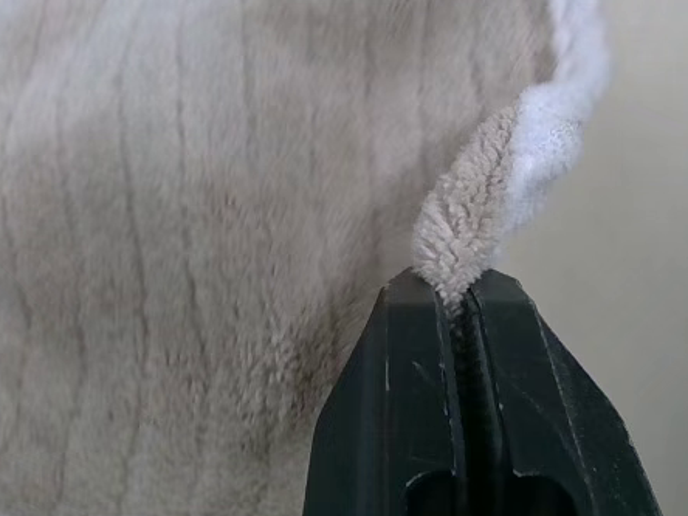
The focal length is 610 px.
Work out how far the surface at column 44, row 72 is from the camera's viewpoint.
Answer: 109 mm
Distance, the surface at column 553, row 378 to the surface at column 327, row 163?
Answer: 52 mm
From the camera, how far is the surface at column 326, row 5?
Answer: 107 mm
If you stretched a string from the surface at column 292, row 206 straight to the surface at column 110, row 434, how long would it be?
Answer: 43 mm
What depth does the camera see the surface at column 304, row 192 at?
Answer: 99 mm
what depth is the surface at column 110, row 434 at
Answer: 93 mm
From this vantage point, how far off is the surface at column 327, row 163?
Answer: 100 mm
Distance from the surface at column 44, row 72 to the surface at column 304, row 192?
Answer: 53 mm
